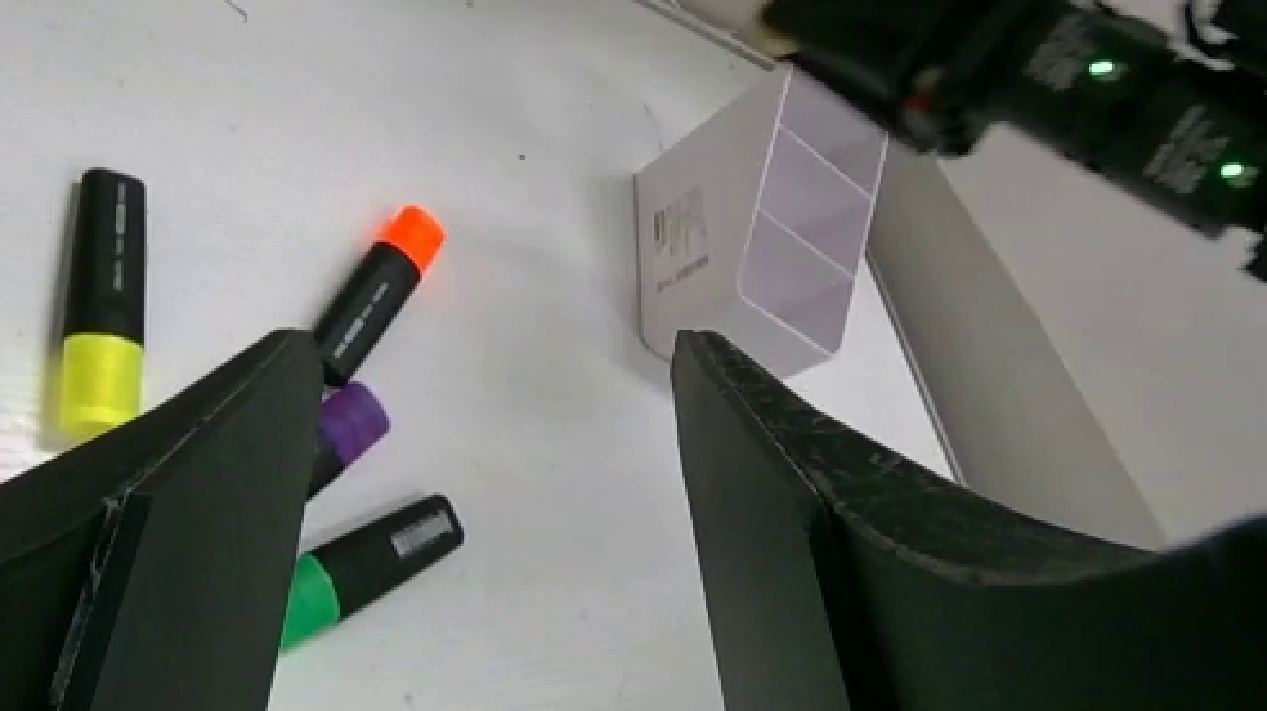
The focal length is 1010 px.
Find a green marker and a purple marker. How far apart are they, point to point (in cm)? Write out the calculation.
Green marker: at (356, 570), depth: about 36.8 cm
Purple marker: at (351, 418), depth: about 39.7 cm
Difference in the image plane: about 5.1 cm
Depth difference = 39.7 - 36.8 = 2.9 cm
Total distance = sqrt(difference in the image plane^2 + depth difference^2) = sqrt(5.1^2 + 2.9^2) = 5.9 cm
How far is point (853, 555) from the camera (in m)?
0.068
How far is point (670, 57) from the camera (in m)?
0.795
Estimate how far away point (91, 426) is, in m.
0.325
